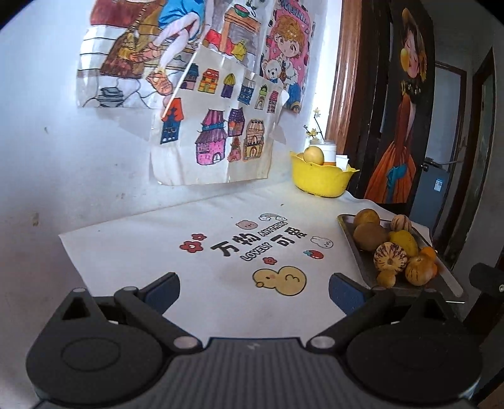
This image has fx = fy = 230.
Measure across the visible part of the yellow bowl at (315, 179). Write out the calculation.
True size ≈ 16.9 cm
Edges: (292, 171), (348, 184)
Apparent size = sqrt((348 - 292)^2 + (184 - 171)^2) = 57 px
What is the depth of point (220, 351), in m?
0.06
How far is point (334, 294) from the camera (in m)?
0.12
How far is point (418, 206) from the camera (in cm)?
161.0
